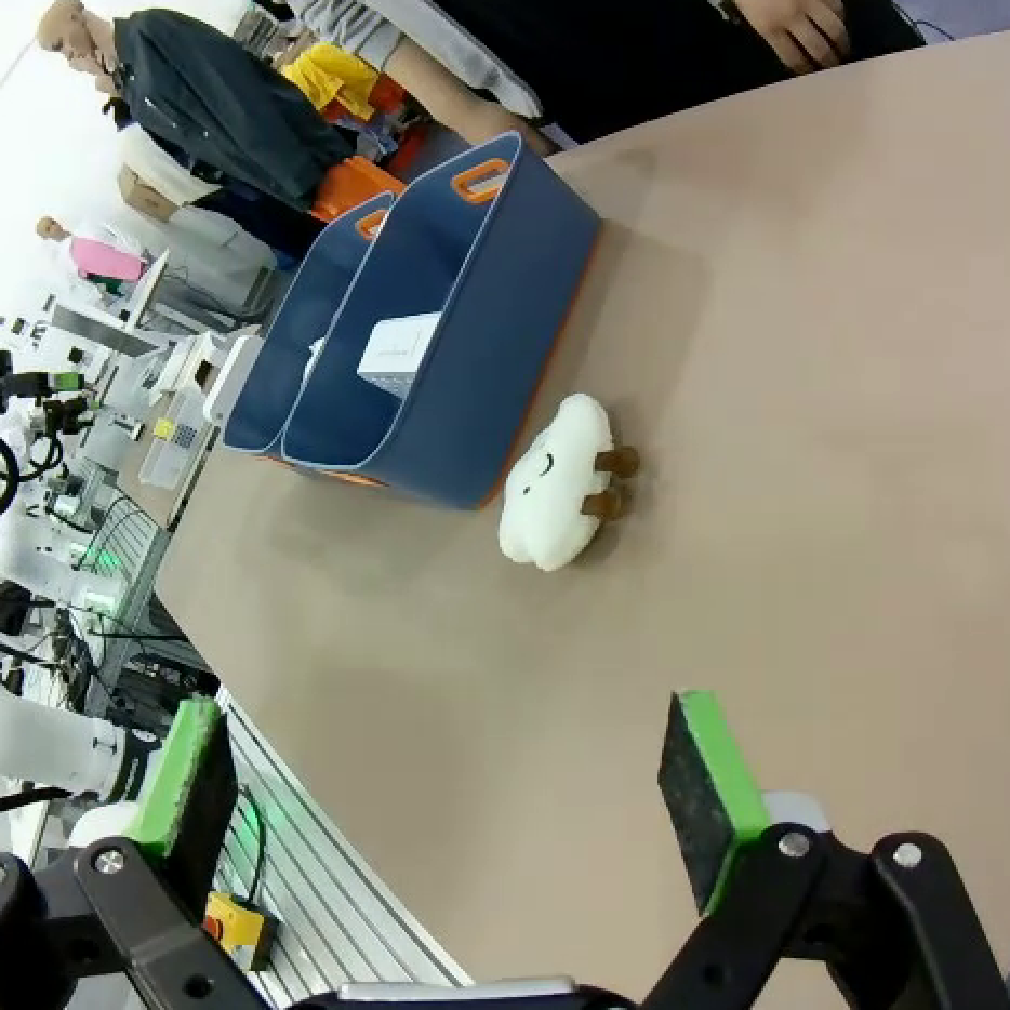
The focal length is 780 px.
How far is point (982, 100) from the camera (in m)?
0.305
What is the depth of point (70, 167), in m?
4.444
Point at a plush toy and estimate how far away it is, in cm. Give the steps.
Location: (561, 494)
Edge pixels: (513, 558), (610, 433)
Span in the image = √((610 - 513)² + (558 - 433)²) = 158 px
True span ≈ 8.9 cm
Distance from the camera = focal length · true span / span in the image = 780 · 8.9 / 158 = 43.9 cm
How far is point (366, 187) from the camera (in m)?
2.034
